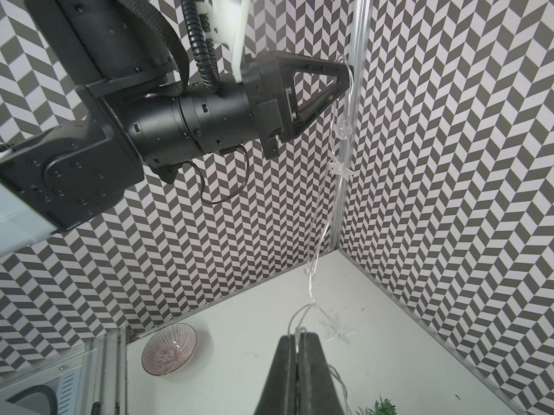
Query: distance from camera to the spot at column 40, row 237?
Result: It's 183 mm away.
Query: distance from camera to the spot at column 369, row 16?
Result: It's 562 mm away.
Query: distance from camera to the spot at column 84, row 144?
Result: It's 171 mm away.
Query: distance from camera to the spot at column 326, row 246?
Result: It's 898 mm away.
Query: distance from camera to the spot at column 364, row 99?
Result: It's 634 mm away.
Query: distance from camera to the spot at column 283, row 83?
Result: It's 193 mm away.
